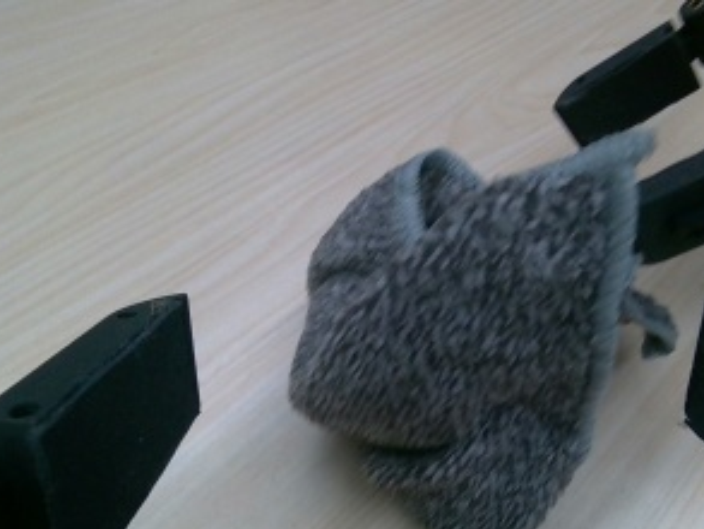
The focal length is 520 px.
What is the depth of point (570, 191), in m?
0.108
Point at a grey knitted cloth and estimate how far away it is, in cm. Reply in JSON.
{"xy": [474, 296], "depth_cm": 12.0}
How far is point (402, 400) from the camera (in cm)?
13.2
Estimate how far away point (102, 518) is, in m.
0.065
